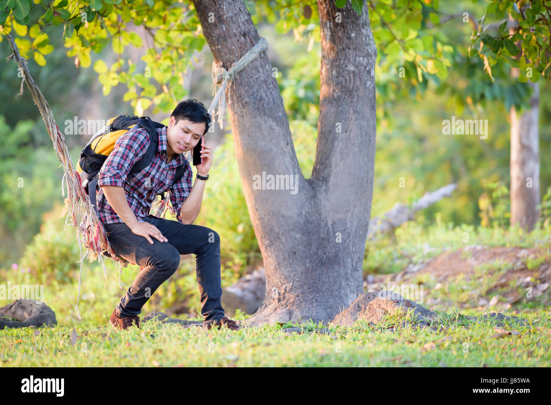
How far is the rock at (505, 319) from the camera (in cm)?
743.0
